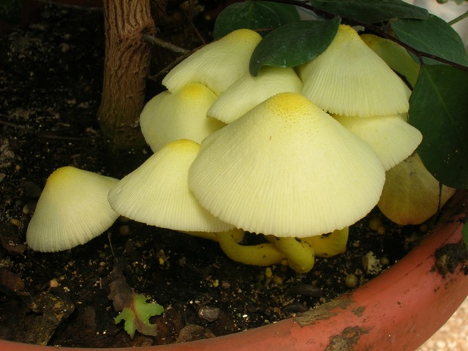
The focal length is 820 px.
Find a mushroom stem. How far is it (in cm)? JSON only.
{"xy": [248, 250], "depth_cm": 26.2}
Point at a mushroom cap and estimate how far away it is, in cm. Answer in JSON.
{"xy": [287, 170], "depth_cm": 21.1}
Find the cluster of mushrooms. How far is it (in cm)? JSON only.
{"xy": [257, 156], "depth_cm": 21.3}
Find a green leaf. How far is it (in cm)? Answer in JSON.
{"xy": [294, 44], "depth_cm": 23.4}
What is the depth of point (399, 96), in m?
0.23
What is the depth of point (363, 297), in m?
0.23
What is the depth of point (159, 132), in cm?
25.1
